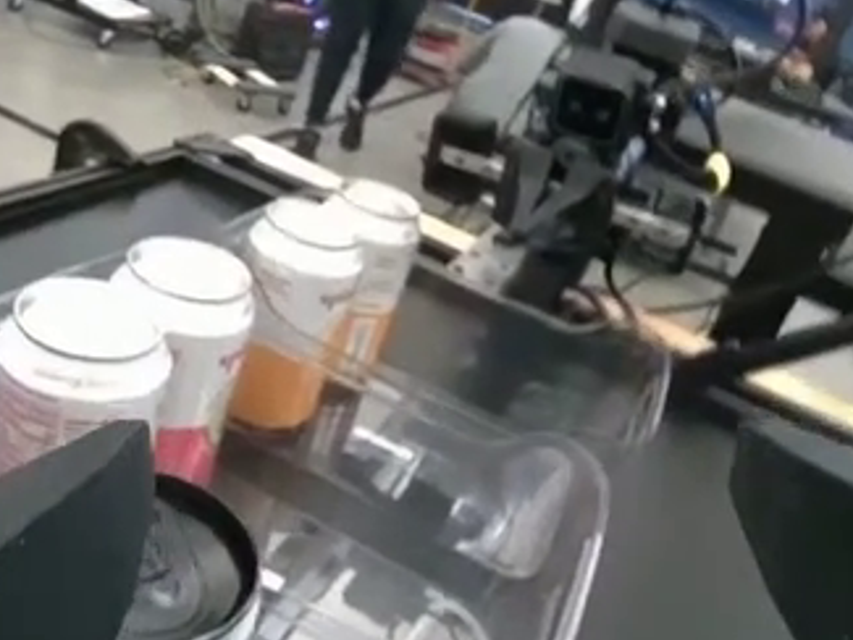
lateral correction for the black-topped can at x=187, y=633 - left
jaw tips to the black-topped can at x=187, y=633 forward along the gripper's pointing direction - 4.2 centimetres
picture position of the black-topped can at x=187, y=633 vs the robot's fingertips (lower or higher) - lower
